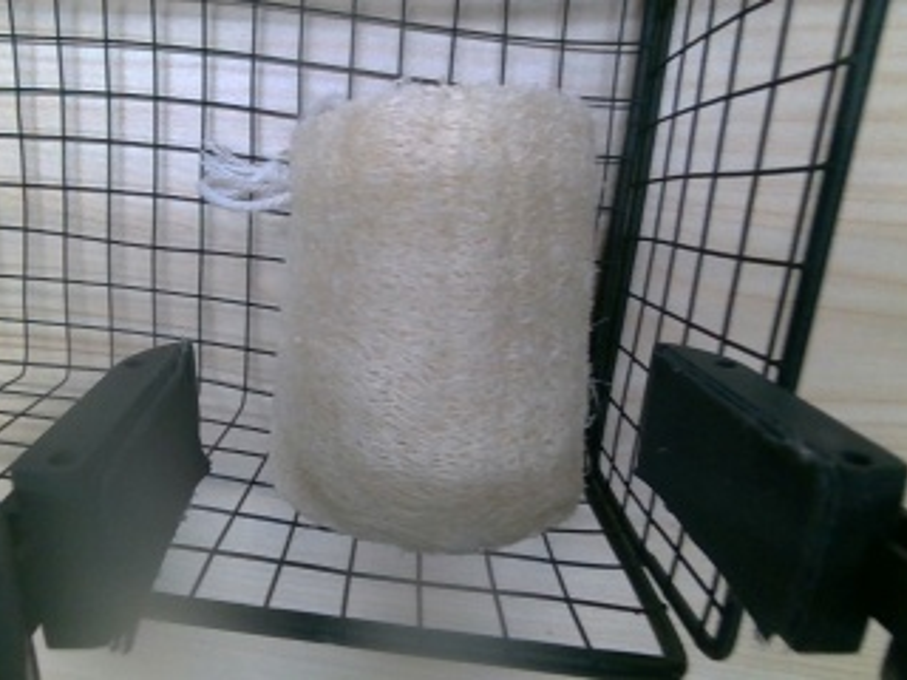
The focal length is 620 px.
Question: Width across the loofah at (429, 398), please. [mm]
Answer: Approximately 56 millimetres.

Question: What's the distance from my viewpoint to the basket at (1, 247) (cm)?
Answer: 17.7 centimetres, roughly.

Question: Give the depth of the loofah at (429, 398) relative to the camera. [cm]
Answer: Maybe 10.3 centimetres.

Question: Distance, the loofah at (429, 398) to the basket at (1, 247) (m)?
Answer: Roughly 0.143 metres in a straight line.

